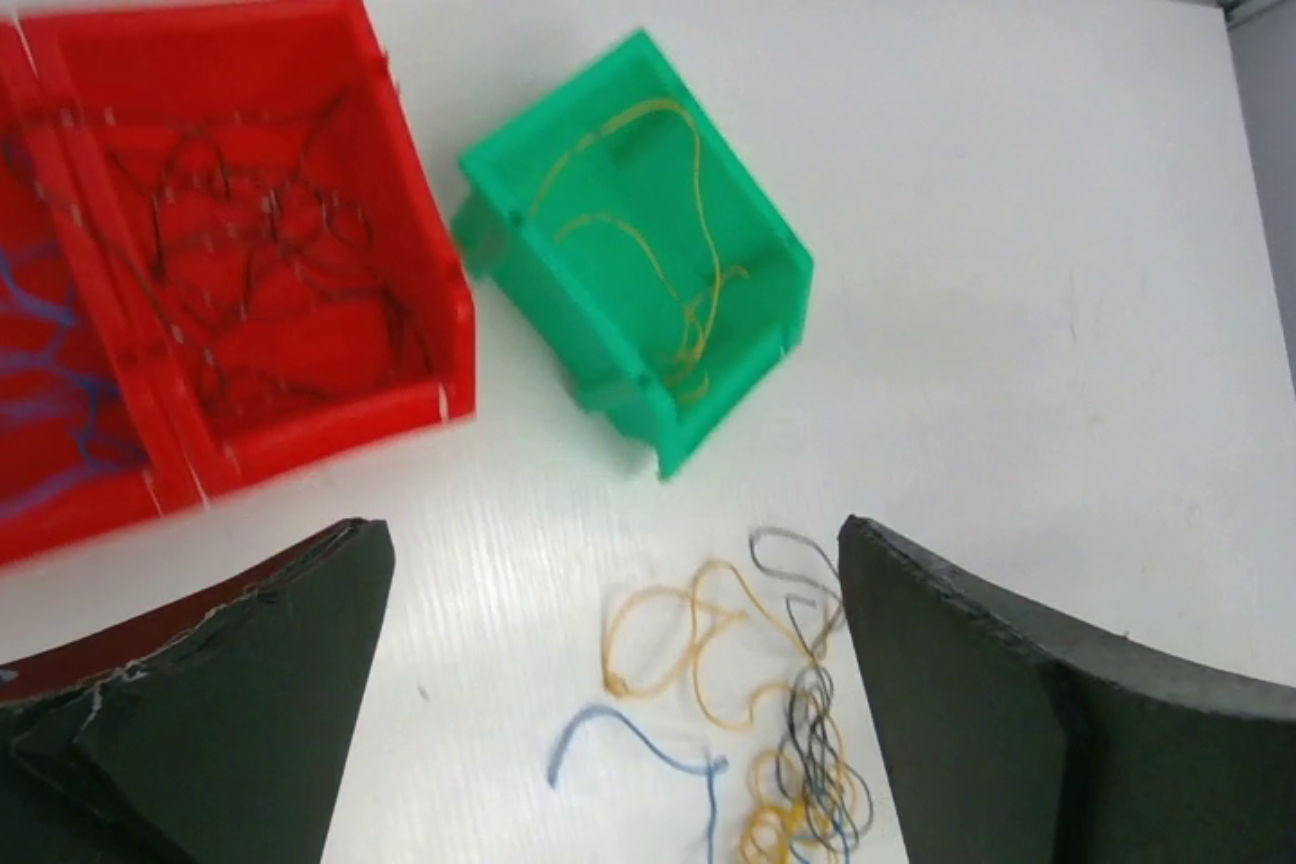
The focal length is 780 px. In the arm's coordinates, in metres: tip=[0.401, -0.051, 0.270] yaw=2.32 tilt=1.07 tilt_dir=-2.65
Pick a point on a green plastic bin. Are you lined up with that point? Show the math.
Green plastic bin: pixel (578, 215)
Going straight down, the gripper lands at: (399, 542)
Offset right in the picture ≈ 0.083 m
Offset up in the picture ≈ 0.171 m
Picture right, in the arm's axes = (cos(yaw), sin(yaw)) = (cos(2.32), sin(2.32)) = (-0.681, 0.732)
Picture up, in the arm's axes = (-sin(yaw), cos(yaw)) = (-0.732, -0.681)
Move = offset right × picture right + offset up × picture up = 0.083 × (-0.681, 0.732) + 0.171 × (-0.732, -0.681) = (-0.182, -0.056) m
Goal = tip + move = (0.401, -0.051) + (-0.182, -0.056) = (0.219, -0.107) m
Length of the move = √((-0.182)² + (-0.056)²) = 0.190 m
Lined up (within 0.02 m)? 0.190 ≥ 0.02, so no
